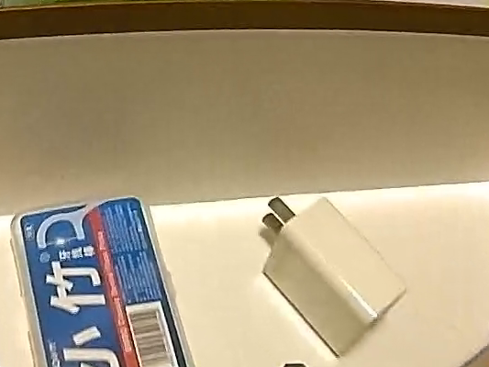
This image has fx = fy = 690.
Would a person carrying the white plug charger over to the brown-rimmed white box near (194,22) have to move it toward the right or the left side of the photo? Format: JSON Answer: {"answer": "left"}
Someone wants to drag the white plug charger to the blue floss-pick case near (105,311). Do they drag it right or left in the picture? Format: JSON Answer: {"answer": "left"}
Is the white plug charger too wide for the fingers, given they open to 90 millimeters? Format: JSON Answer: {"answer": false}
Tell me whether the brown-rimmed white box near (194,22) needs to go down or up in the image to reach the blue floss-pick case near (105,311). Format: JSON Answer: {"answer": "down"}
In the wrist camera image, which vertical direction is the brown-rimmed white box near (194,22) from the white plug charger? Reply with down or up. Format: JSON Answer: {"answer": "up"}
